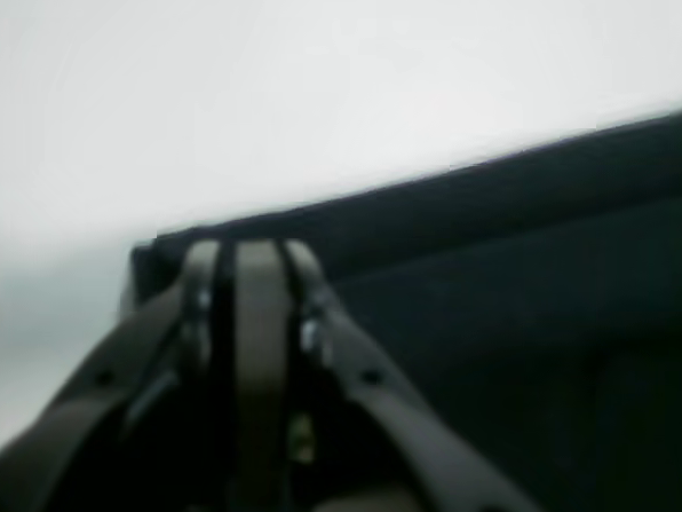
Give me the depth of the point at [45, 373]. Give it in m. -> I'd say 0.214 m.
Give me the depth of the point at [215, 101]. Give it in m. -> I'd say 0.232 m.
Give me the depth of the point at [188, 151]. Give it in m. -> I'd say 0.229 m.
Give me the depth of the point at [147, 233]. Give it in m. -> I'd say 0.223 m.
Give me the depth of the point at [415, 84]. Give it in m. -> I'd say 0.236 m.
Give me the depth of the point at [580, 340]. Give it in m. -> I'd say 0.201 m.
